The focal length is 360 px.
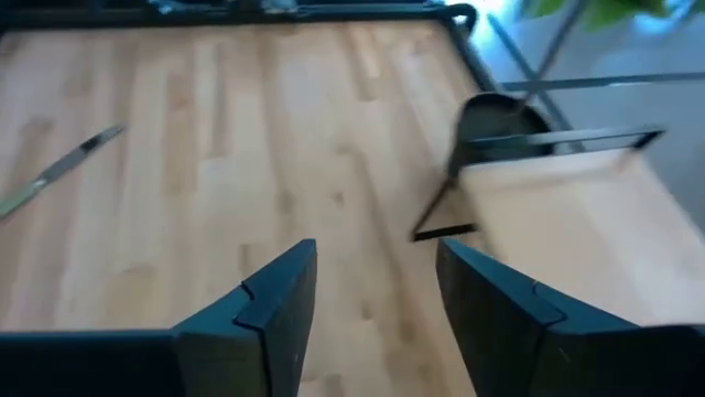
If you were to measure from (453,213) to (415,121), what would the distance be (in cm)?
15.9

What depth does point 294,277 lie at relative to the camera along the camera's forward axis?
3.14 inches

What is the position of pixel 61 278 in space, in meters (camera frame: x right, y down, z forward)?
(-0.300, 0.085, 0.368)

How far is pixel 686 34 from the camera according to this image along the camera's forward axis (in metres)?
2.43

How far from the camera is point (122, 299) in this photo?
36.5 centimetres

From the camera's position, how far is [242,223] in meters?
0.42

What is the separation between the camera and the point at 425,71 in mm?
609

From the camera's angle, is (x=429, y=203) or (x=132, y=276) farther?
(x=429, y=203)

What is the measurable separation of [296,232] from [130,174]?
0.22m

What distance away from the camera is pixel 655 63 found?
2225 millimetres

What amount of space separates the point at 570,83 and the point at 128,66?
2230 millimetres

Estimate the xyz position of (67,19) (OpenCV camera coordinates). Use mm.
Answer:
(-442, -275, 555)

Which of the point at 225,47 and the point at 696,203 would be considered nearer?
the point at 225,47

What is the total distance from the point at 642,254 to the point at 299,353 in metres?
0.33

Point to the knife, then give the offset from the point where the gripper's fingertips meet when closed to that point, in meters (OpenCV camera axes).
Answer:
(61, 169), offset (-0.362, -0.051, 0.322)

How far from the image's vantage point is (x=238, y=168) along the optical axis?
1.522 feet

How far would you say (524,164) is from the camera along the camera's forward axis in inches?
12.98

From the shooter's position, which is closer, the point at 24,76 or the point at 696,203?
the point at 24,76
